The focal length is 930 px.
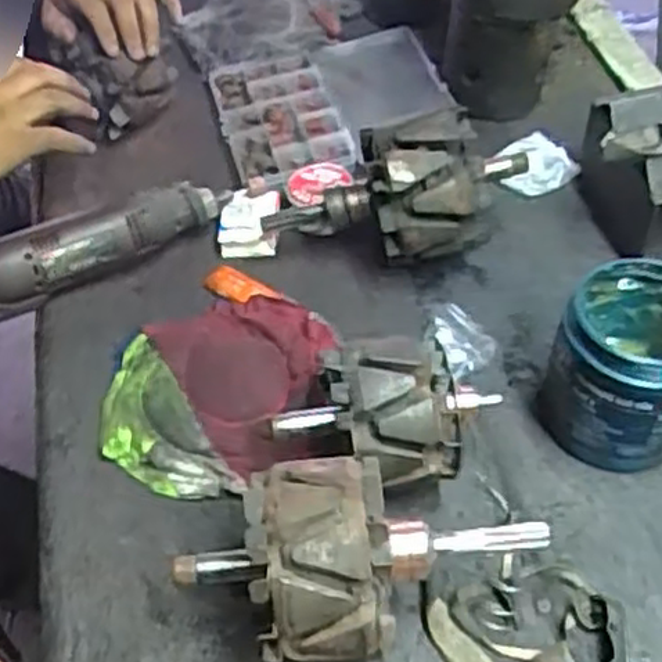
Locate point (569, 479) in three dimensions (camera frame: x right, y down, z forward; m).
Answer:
(0.152, 0.095, 0.592)

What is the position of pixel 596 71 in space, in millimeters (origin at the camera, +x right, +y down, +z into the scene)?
(241, -236, 860)

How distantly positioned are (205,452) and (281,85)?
15.60 inches

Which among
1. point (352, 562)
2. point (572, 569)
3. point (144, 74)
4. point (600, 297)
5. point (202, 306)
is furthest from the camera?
point (144, 74)

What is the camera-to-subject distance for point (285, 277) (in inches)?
28.68

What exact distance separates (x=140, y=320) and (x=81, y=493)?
0.153 metres

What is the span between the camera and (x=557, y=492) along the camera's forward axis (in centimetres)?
58.5

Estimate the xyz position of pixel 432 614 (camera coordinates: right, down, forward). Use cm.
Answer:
(5.8, 16.1, 52.1)

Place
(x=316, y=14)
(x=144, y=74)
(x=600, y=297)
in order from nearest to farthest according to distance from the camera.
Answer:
(x=600, y=297)
(x=144, y=74)
(x=316, y=14)

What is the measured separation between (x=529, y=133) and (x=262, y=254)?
25.2cm

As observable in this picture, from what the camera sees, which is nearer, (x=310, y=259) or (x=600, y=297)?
(x=600, y=297)

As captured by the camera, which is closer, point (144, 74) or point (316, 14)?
point (144, 74)

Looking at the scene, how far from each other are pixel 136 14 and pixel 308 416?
412 mm

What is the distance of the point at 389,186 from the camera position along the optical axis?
26.11 inches

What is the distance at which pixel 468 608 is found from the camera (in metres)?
0.528

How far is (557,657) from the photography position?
48.0cm

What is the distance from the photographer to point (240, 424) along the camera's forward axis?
1.983 feet

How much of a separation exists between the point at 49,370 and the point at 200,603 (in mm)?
224

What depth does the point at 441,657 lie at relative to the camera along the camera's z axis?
510 mm

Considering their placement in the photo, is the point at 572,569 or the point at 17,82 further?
the point at 17,82

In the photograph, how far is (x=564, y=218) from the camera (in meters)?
0.762

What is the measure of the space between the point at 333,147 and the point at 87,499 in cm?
36.9

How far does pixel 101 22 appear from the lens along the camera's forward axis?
0.779 meters
